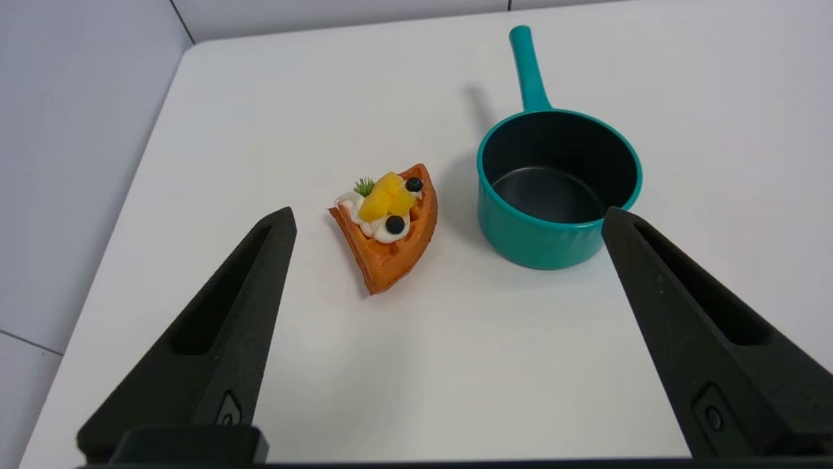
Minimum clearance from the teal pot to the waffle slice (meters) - 0.031 m
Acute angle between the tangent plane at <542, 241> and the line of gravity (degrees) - 5°
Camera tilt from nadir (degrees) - 34°
